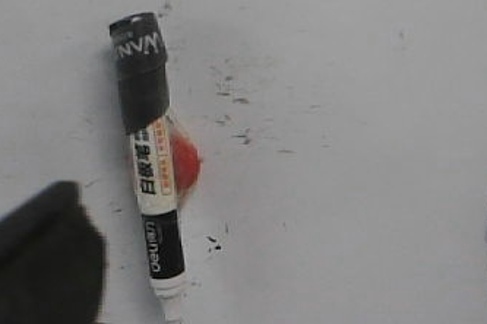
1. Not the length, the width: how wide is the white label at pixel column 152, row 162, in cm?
1.5 centimeters.
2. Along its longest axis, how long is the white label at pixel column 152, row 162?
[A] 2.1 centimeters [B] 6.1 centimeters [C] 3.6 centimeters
C
